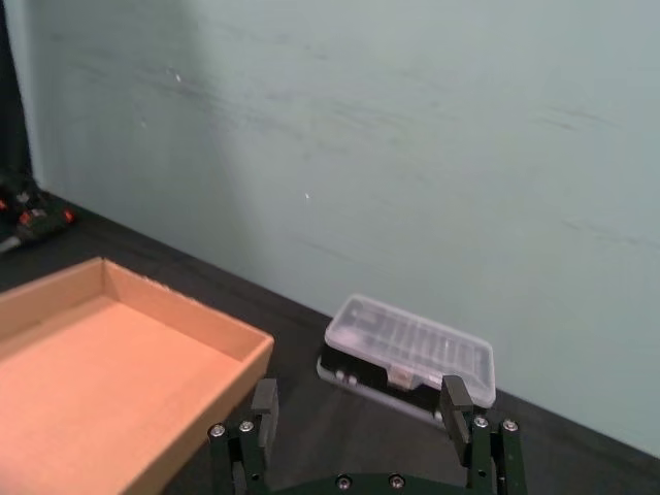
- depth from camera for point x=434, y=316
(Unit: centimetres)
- Around 71.8 cm
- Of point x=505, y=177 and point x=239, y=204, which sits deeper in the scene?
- Point x=239, y=204
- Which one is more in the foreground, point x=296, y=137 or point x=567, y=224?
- Point x=567, y=224
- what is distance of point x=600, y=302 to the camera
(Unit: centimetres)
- Around 60.0 cm
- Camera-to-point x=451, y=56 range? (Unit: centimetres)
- Around 58.5 cm
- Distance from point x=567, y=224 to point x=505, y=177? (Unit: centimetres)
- Around 11.1 cm
